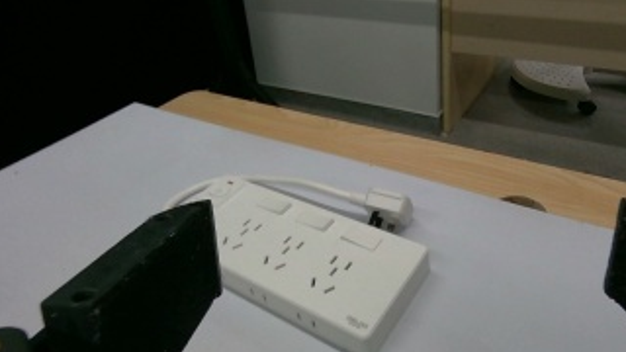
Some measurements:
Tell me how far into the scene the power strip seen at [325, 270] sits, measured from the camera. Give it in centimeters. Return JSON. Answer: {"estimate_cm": 29.5}
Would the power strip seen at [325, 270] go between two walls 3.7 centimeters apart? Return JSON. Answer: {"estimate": false}
